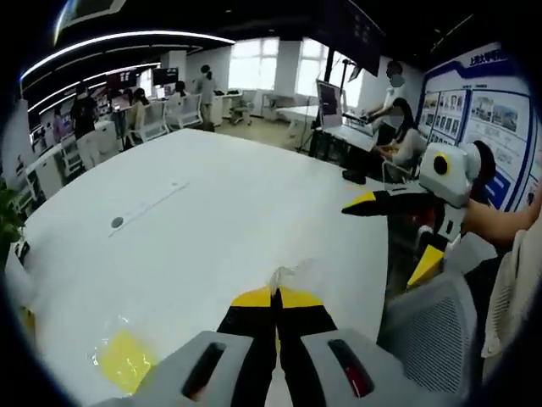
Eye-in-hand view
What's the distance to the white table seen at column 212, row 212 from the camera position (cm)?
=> It's about 40.7 cm away.
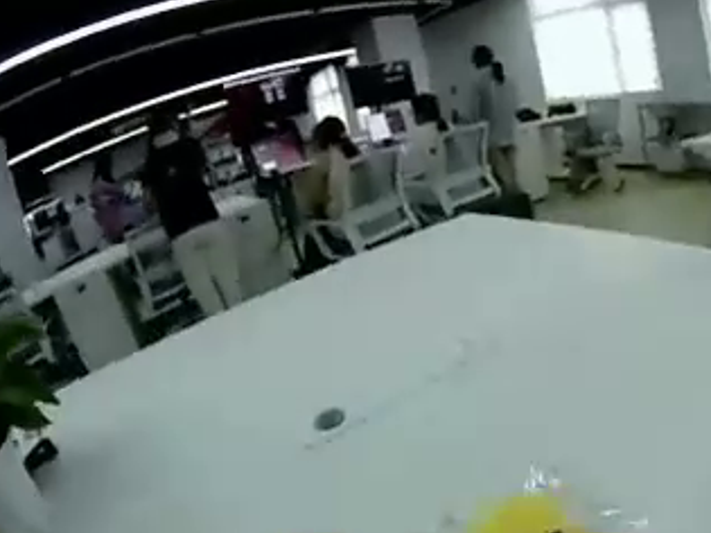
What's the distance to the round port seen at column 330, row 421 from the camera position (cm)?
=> It's about 54.7 cm away.
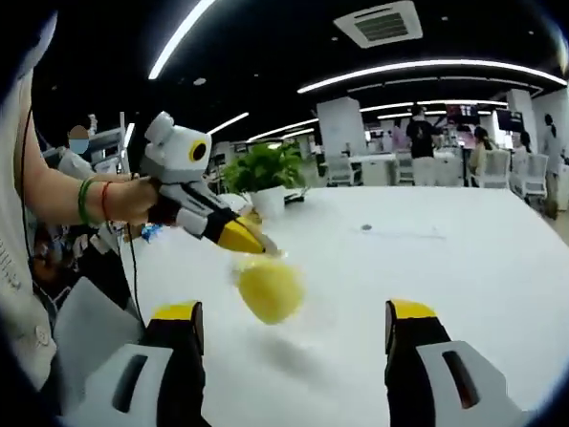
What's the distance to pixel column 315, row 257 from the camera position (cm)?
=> It's about 48.0 cm away.
